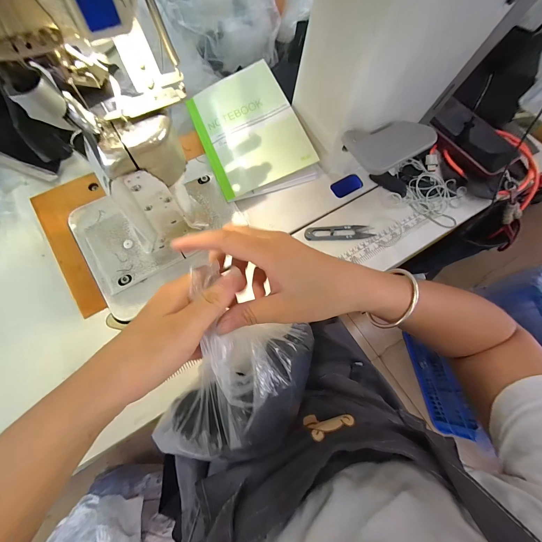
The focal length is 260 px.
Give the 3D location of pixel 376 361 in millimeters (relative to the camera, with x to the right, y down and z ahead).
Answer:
(417, 357, 1012)

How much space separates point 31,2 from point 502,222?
22.35 inches

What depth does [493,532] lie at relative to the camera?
0.147 meters

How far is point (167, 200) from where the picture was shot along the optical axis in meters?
0.258

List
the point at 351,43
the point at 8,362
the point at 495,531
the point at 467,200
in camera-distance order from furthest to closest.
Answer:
1. the point at 467,200
2. the point at 8,362
3. the point at 351,43
4. the point at 495,531

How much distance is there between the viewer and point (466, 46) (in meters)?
0.295

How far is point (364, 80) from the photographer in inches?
11.02

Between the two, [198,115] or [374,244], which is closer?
[374,244]

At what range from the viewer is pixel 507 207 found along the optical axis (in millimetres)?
398

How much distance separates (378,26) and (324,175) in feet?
0.604

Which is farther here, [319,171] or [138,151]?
[319,171]

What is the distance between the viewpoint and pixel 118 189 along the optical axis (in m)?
0.214

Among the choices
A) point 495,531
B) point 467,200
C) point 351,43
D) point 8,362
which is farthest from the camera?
point 467,200

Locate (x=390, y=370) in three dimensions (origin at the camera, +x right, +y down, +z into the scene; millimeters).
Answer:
(465, 387, 997)

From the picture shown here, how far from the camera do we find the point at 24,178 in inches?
15.80

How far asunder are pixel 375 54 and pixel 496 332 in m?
0.303

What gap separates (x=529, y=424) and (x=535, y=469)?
0.028 meters

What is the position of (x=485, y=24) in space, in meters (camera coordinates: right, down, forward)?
(0.228, -0.263, 0.273)

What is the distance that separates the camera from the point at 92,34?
11.5cm

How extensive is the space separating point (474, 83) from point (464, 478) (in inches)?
22.48

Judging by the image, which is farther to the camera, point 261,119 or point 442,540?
point 261,119

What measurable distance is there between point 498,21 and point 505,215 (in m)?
0.262

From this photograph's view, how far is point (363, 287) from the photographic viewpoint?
0.639 feet
